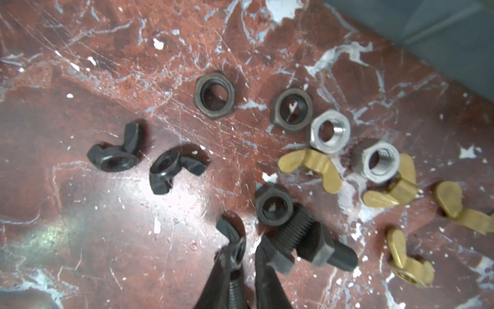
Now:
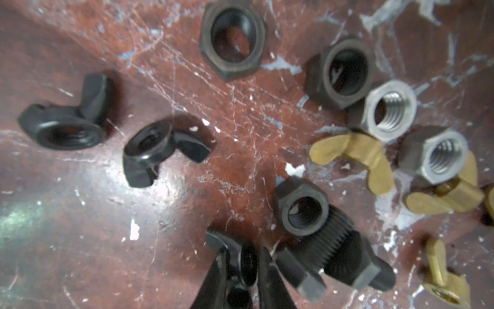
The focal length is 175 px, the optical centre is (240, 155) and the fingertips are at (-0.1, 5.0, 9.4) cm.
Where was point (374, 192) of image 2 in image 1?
[328, 191]
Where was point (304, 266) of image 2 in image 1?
[277, 248]
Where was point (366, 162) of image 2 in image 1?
[317, 169]
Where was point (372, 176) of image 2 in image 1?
[324, 180]
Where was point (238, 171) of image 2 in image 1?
[227, 180]
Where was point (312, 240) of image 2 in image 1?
[284, 229]
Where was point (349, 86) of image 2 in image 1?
[300, 116]
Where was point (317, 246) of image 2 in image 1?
[287, 234]
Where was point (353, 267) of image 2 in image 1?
[313, 248]
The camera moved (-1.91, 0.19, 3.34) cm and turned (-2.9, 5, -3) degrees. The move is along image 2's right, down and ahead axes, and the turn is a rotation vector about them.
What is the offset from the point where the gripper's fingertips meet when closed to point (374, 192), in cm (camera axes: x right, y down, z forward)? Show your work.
Same point in image 1: (328, 191)
Lens distortion: small
Without the rotation = (328, 191) rotated by (2.9, -5, 3) degrees = (307, 185)
Parallax in x = 307 − 374 = -67 px
Pixels from centre = 307 − 240 = 67 px
Depth = (focal length × move right − pixels from centre × move ahead) / parallax = (175 × (-1.91) − 67 × 3.34) / (-67) = (-334.25 − 223.78) / (-67) = -558.03 / (-67) = 8.3 cm
Right of the camera ≈ 6.4 cm
Down from the camera ≈ 1.6 cm
Offset = (right, down, depth) − fingertips = (6.4, 1.6, 8.3) − (-0.1, 5.0, 9.4) = (6.5, -3.4, -1.1) cm
Between the fingers? no
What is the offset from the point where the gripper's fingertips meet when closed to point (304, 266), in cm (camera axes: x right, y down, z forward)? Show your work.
Same point in image 1: (277, 248)
Lens distortion: small
Without the rotation = (277, 248) rotated by (2.9, -5, 3) degrees = (256, 237)
Parallax in x = 256 − 304 = -48 px
Pixels from centre = 256 − 240 = 16 px
Depth = (focal length × move right − pixels from centre × move ahead) / parallax = (175 × (-1.91) − 16 × 3.34) / (-48) = (-334.25 − 53.44) / (-48) = -387.69 / (-48) = 8.1 cm
Right of the camera ≈ 3.0 cm
Down from the camera ≈ 4.8 cm
Offset = (right, down, depth) − fingertips = (3.0, 4.8, 8.1) − (-0.1, 5.0, 9.4) = (3.1, -0.2, -1.3) cm
Between the fingers? maybe
